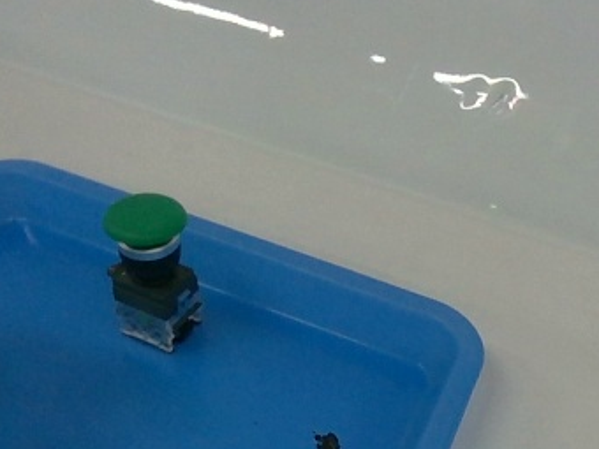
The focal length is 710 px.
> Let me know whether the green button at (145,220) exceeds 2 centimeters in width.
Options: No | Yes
Yes
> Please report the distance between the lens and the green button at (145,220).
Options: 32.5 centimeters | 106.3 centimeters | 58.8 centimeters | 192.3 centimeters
32.5 centimeters
